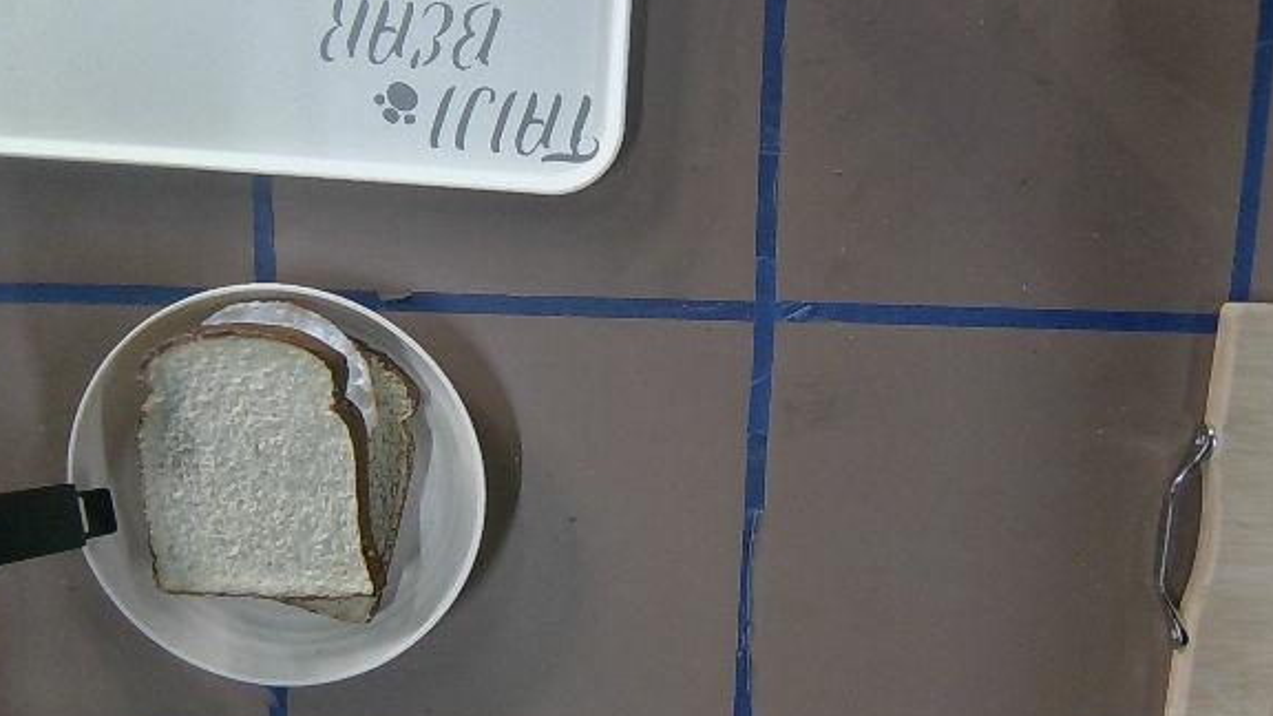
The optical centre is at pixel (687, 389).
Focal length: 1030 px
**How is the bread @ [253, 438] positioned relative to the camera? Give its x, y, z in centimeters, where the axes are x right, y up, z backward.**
(-19.6, -2.2, -46.4)

